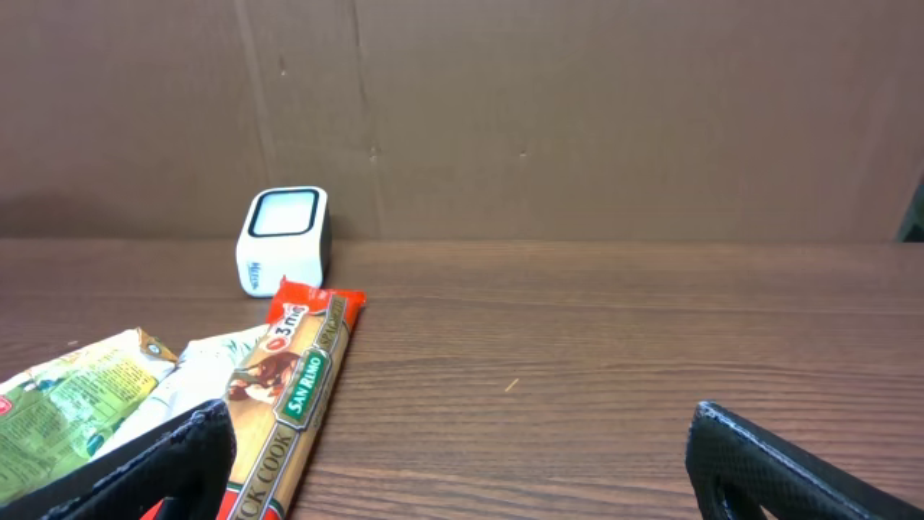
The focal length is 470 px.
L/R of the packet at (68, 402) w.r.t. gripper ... Left.
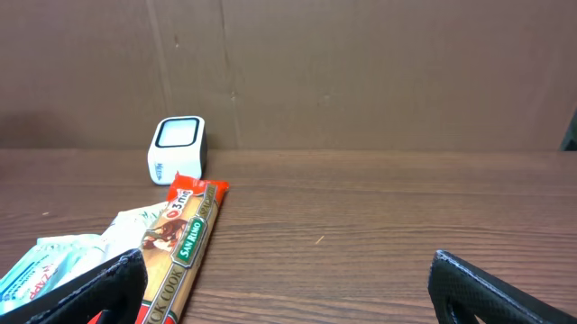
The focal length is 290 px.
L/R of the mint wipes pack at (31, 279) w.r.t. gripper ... Left.
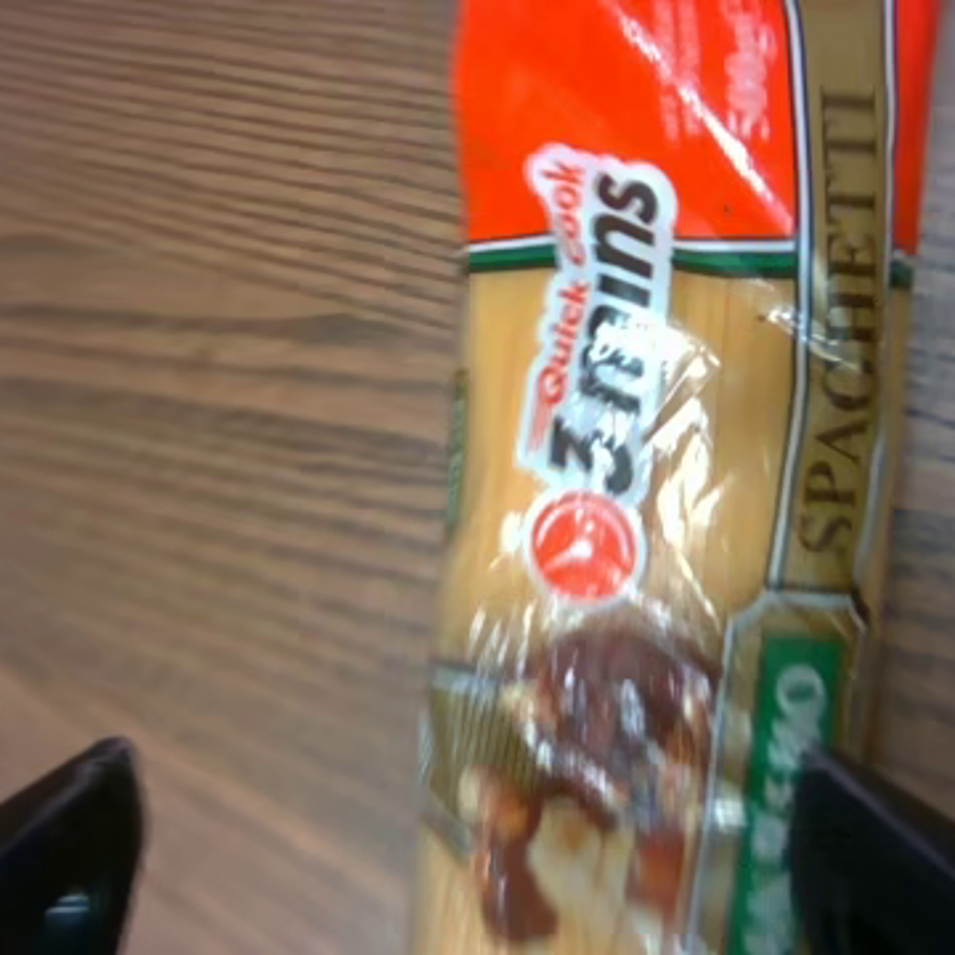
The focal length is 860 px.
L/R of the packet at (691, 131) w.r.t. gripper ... Right.
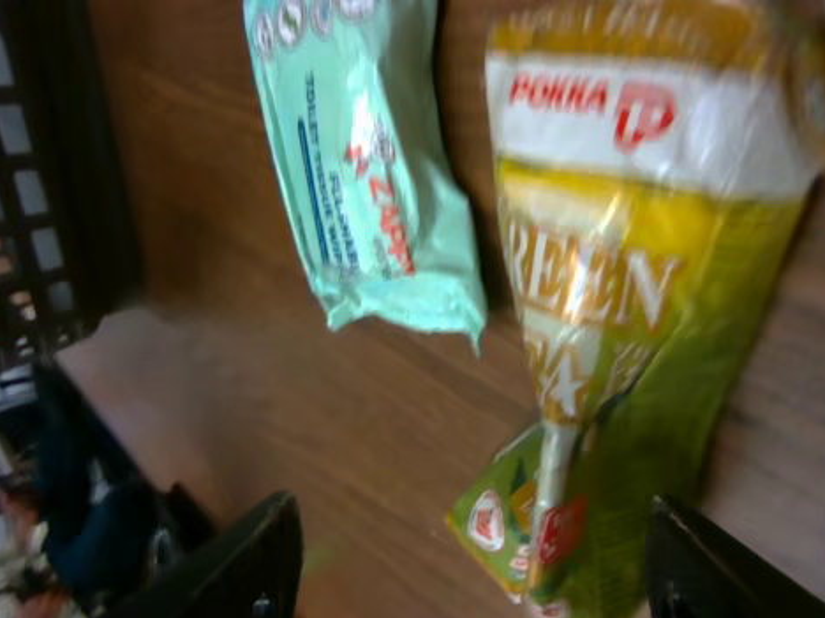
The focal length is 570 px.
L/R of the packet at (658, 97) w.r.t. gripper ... Right.
